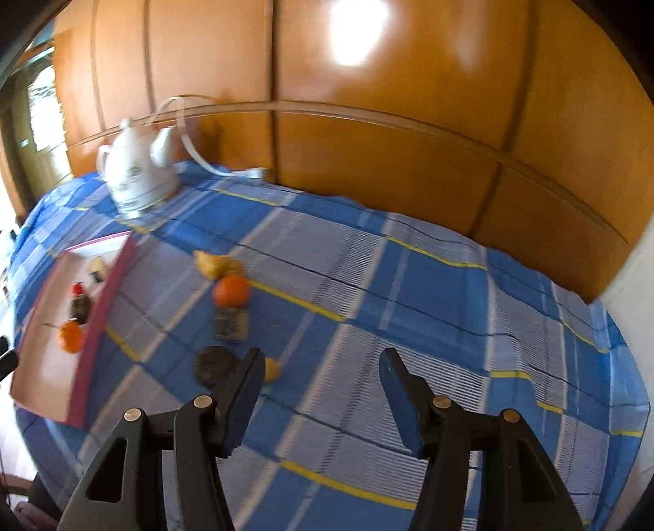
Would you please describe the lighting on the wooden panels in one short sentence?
A bright light reflects off the glossy wood near the top of the photo.
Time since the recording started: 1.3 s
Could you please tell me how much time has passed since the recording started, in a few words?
1.3 seconds
Tell me the distance between the camera and the surface at (144, 159). (Unit: cm)
It's roughly 32.4 cm from the lens.
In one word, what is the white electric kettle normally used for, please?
Boiling
For this photo, is the surface at (504, 335) or the checked desk at (409, 286) closer to the camera?
The surface at (504, 335) is nearer the lens.
What's the camera depth reading for the surface at (214, 300) (cm)?
Estimated at 27.3 cm.
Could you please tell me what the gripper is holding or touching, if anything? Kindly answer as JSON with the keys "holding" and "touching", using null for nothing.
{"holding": null, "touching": null}
what's the real distance the surface at (193, 353) to the checked desk at (409, 286)
(Unit: cm)
That's roughly 25.9 cm.
